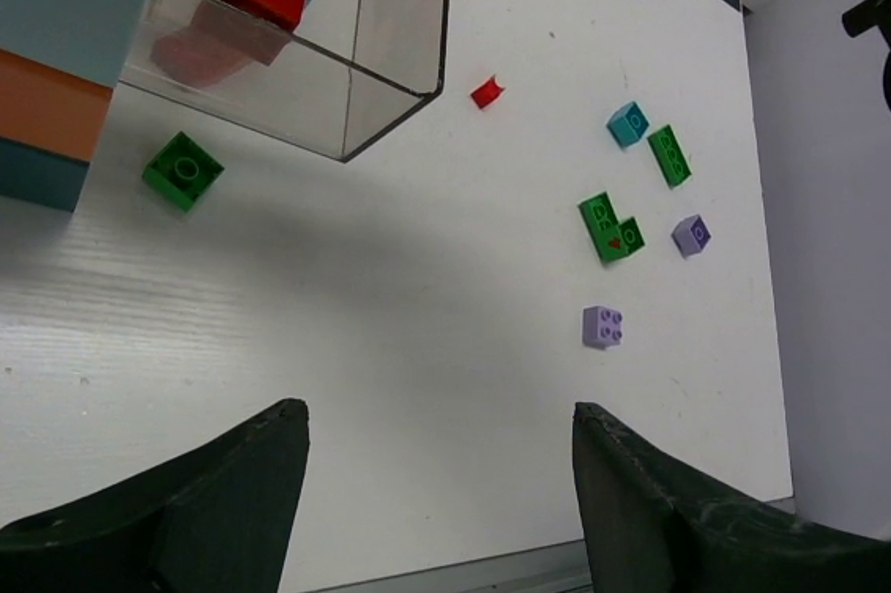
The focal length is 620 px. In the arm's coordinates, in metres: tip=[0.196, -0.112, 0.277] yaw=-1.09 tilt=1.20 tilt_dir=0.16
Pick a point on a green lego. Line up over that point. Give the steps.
Green lego: at (182, 169)
Where the gripper would land: (164, 446)
Error right in the picture ≈ -0.009 m (measured parallel to the ground, though from here the point appears right of the landing spot)
Error up in the picture ≈ 0.164 m
Picture right, in the arm's axes = (cos(yaw), sin(yaw)) = (cos(-1.09), sin(-1.09)) = (0.462, -0.887)
Picture up, in the arm's axes = (-sin(yaw), cos(yaw)) = (0.887, 0.462)
Move = error right * picture right + error up * picture up = -0.009 * (0.462, -0.887) + 0.164 * (0.887, 0.462) = (0.141, 0.084) m
Target = tip + move = (0.196, -0.112) + (0.141, 0.084) = (0.337, -0.028) m
Distance to move = sqrt(0.141^2 + 0.084^2) = 0.164 m
Lined up already (within 0.02 m)? 0.164 >= 0.02, so no
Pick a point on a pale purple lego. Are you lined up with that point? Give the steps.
Pale purple lego: at (603, 322)
Where the gripper would land: (164, 446)
Error right in the picture ≈ 0.358 m
Error up in the picture ≈ 0.121 m
Picture right, in the arm's axes = (cos(yaw), sin(yaw)) = (cos(-1.09), sin(-1.09)) = (0.462, -0.887)
Picture up, in the arm's axes = (-sin(yaw), cos(yaw)) = (0.887, 0.462)
Move = error right * picture right + error up * picture up = 0.358 * (0.462, -0.887) + 0.121 * (0.887, 0.462) = (0.273, -0.262) m
Target = tip + move = (0.196, -0.112) + (0.273, -0.262) = (0.469, -0.374) m
Distance to move = sqrt(0.273^2 + (-0.262)^2) = 0.378 m
Lined up (within 0.02 m)? 0.378 >= 0.02, so no
